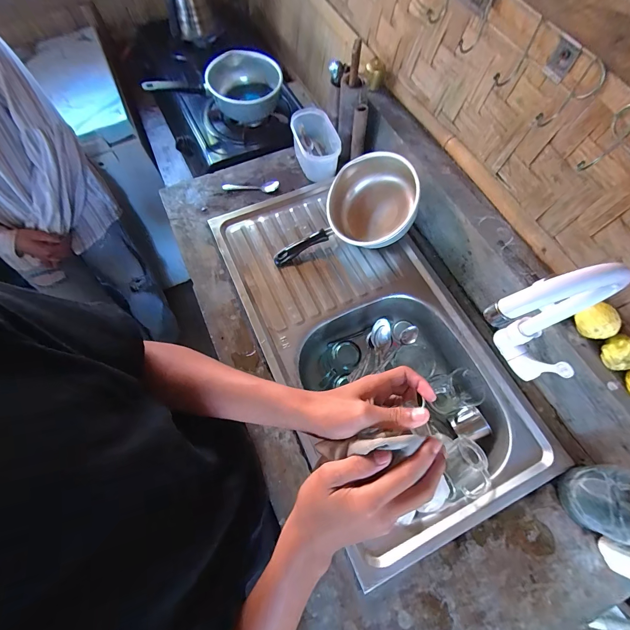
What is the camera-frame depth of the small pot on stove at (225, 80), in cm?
86.4
